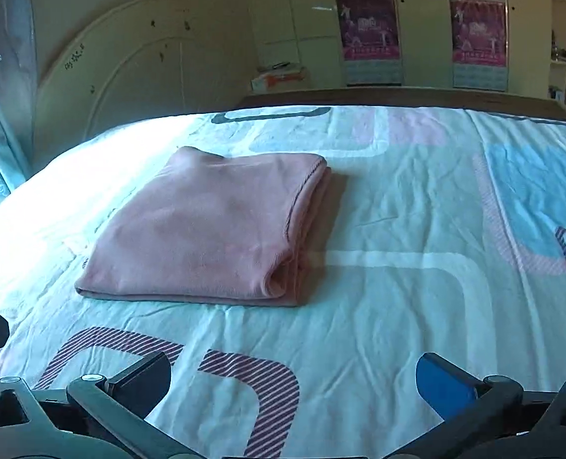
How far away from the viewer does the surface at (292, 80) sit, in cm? The surface at (292, 80) is at a depth of 246.4 cm.
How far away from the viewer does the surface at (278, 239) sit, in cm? Measured from the camera, the surface at (278, 239) is 35.9 cm away.
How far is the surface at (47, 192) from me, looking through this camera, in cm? In this image, the depth of the surface at (47, 192) is roughly 64.8 cm.
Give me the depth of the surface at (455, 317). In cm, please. The camera is separated from the surface at (455, 317) by 28.2 cm.
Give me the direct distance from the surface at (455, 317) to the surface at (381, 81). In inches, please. The actual distance between the surface at (455, 317) and the surface at (381, 81) is close to 99.8 in.
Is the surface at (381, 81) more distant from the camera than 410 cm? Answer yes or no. no
